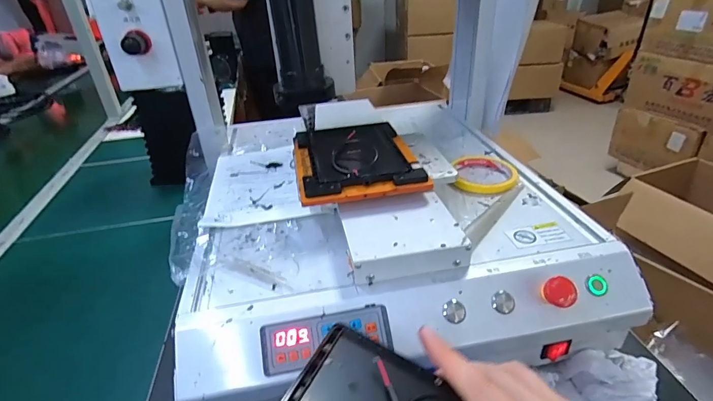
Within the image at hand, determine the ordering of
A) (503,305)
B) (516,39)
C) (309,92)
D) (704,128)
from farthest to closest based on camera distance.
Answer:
(704,128), (516,39), (309,92), (503,305)

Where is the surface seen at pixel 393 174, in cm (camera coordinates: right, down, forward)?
(4.4, -3.1, 46.5)

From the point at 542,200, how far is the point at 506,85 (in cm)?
28.1

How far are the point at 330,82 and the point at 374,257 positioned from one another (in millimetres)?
274

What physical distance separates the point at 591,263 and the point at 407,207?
7.78 inches

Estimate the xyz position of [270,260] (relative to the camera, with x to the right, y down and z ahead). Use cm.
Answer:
(-9.3, 6.5, 42.9)

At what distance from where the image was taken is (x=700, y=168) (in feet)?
7.165

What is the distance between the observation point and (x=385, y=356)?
279 millimetres

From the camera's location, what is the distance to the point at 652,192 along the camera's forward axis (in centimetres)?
168.1

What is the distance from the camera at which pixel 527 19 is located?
0.645m

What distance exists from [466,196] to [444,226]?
12.5cm

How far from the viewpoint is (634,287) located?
397mm

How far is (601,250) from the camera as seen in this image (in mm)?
414

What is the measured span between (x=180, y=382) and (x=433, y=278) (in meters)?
0.247

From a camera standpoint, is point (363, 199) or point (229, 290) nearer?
point (229, 290)

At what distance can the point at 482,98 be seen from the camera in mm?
745

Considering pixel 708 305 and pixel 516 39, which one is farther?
pixel 708 305

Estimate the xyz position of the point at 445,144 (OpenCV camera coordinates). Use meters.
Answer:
(0.154, -0.097, 0.689)

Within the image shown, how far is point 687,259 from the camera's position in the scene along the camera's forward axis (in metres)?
1.608

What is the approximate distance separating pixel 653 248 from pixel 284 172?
1785 millimetres

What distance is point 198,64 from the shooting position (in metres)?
0.631

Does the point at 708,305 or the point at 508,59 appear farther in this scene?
the point at 708,305

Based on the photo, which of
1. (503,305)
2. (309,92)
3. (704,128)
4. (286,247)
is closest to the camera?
(503,305)
